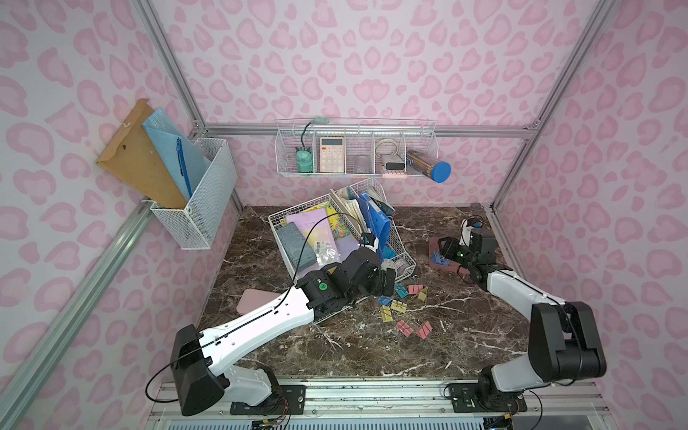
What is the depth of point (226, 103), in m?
0.906
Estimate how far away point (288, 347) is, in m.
0.846
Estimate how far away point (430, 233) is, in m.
1.133
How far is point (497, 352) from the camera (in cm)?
82.8
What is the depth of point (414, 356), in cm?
82.5
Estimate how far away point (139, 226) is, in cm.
67.0
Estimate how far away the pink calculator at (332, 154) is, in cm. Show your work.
True size ≈ 13.2 cm
Edge pixels: (332, 136), (332, 173)
Apparent size = 173 - 136 = 37 px
Focal length ≈ 270 px
Distance = focal length * true size / apparent size = 270 * 13.2 / 37 = 96.3 cm
